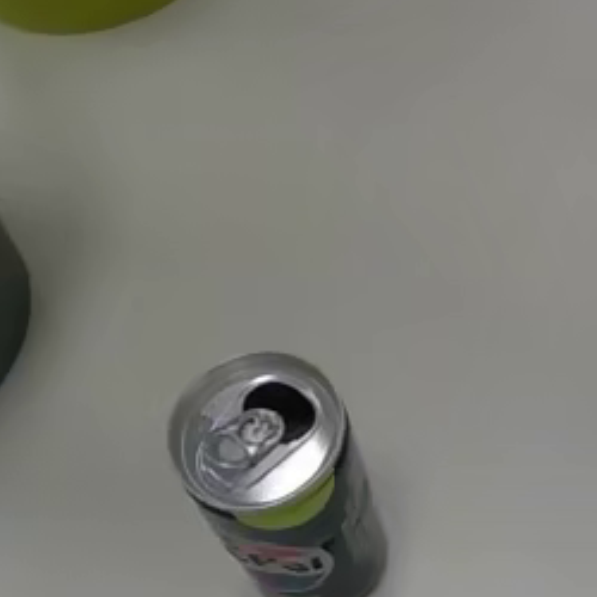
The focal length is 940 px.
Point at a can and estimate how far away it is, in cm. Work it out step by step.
Position in the image: (280, 469)
Edges: (205, 519), (360, 455)
Span in the image = √((360 - 205)² + (519 - 455)²) = 168 px
Real span ≈ 4.9 cm
Depth = focal length · real span / span in the image = 940 · 4.9 / 168 = 27.4 cm
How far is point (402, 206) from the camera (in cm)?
43.7
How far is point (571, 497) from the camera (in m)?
0.361
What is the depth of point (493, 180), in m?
0.438
